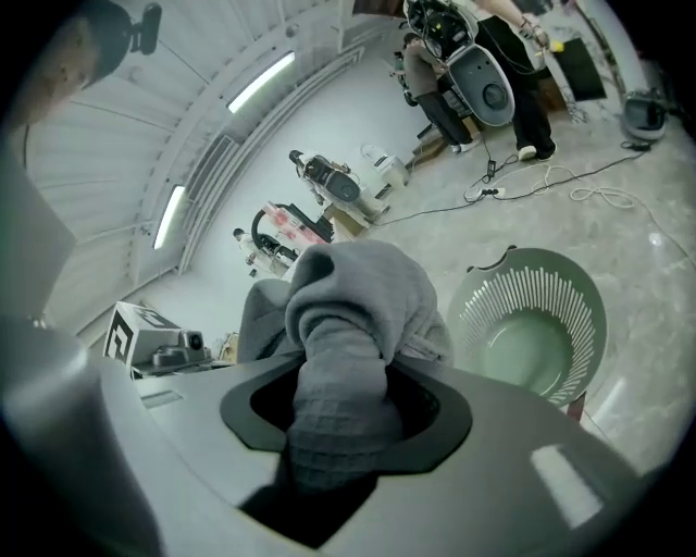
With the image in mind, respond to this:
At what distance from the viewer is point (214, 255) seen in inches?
124.66

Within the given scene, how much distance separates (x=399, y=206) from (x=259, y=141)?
280.0 cm

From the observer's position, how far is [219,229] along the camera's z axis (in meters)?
2.990

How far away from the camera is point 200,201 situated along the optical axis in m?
2.291

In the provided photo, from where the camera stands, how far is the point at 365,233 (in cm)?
238.1

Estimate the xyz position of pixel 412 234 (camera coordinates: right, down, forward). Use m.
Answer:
(0.541, -0.319, 1.310)

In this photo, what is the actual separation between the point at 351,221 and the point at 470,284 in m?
2.341

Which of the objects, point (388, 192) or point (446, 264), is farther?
point (388, 192)

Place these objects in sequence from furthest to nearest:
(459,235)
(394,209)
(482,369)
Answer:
1. (394,209)
2. (459,235)
3. (482,369)

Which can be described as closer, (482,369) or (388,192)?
(482,369)

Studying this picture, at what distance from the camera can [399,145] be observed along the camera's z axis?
2791 millimetres

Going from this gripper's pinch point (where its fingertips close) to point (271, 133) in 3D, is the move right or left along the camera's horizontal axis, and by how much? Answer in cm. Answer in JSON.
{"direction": "left", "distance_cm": 143.5}

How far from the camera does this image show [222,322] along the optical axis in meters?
3.555

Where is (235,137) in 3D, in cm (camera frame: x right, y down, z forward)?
(-204.6, -245.2, 213.3)

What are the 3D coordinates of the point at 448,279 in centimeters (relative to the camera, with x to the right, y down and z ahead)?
(51.1, 3.3, 76.2)

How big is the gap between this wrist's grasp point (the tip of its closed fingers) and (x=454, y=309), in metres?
0.376

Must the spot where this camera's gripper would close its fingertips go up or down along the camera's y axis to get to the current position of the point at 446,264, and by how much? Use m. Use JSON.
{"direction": "up", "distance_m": 0.095}

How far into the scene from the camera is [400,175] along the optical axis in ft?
7.644

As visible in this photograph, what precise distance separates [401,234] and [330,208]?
55.27 inches

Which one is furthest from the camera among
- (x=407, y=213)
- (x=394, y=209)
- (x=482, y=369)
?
(x=394, y=209)

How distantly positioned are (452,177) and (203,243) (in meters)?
4.648

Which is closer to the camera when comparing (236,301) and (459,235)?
(459,235)

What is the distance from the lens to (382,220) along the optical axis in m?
2.165

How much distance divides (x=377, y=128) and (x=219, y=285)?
4953mm

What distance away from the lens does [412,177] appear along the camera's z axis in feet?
7.649

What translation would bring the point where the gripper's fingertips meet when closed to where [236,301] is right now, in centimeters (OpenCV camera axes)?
(-275.6, 67.6, 349.3)
